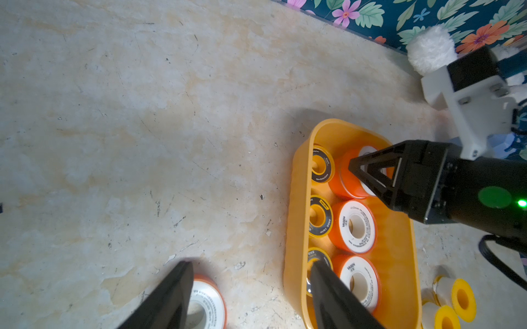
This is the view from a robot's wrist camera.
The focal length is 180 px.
camera frame (x forward, y left, z up): where is the sealing tape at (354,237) relative to the fingertip point, in cm? (16.5, -13.8, -4.5)
the fingertips are the origin. camera axes are x forward, y left, z up. where is the yellow spool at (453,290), in cm? (19.8, -31.5, -13.8)
